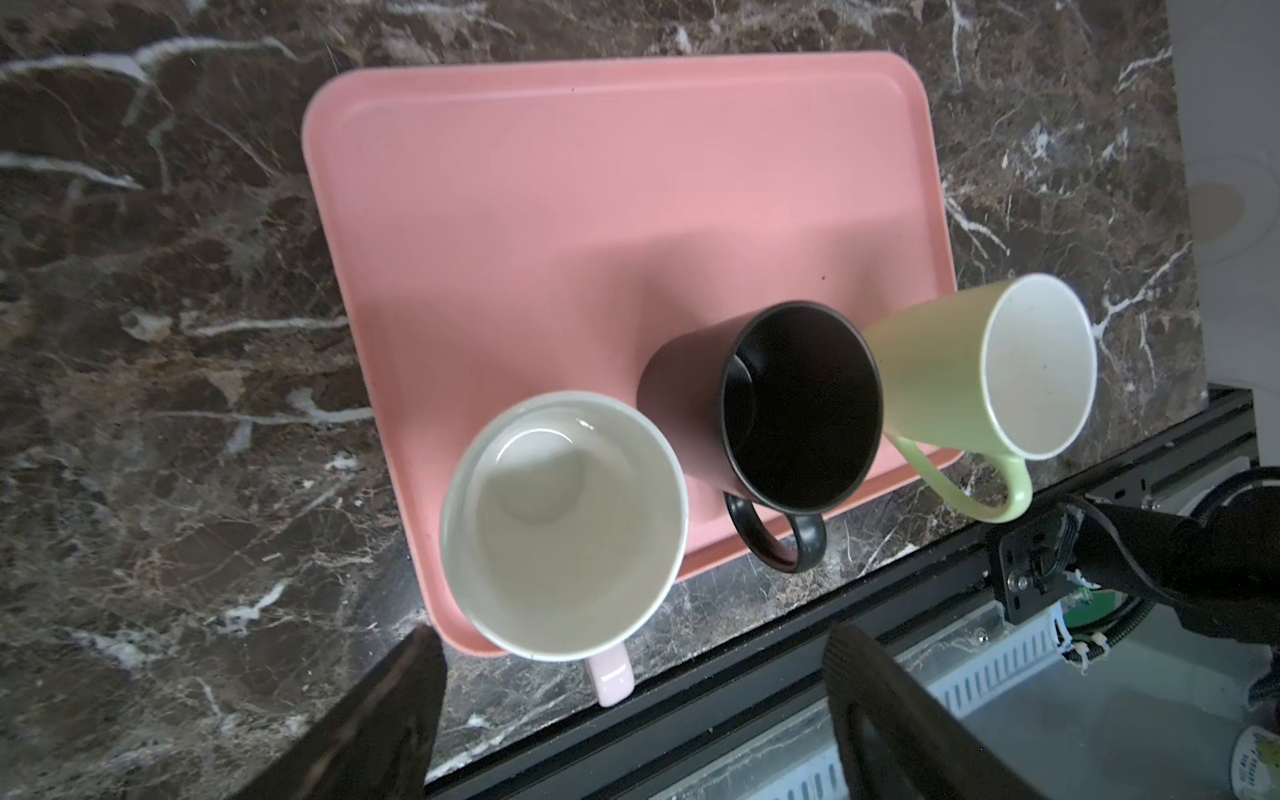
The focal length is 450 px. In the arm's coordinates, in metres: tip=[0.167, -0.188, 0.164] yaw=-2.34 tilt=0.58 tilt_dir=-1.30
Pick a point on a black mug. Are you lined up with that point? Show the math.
Black mug: at (762, 398)
Where the gripper would land: (538, 508)
Gap right in the image: about 0.130 m
Gap up in the image: about 0.057 m
Image right, in the arm's axes = (cos(yaw), sin(yaw)) = (cos(-2.34), sin(-2.34)) = (-0.696, -0.718)
Image up, in the arm's axes = (-sin(yaw), cos(yaw)) = (0.718, -0.696)
Move = gap right * image right + gap up * image up = 0.130 * (-0.696, -0.718) + 0.057 * (0.718, -0.696) = (-0.050, -0.133) m
Target = tip + move = (0.167, -0.188) + (-0.050, -0.133) = (0.117, -0.321) m
Distance to move = sqrt((-0.050)^2 + (-0.133)^2) = 0.142 m
Lined up (within 0.02 m)? 0.142 >= 0.02, so no
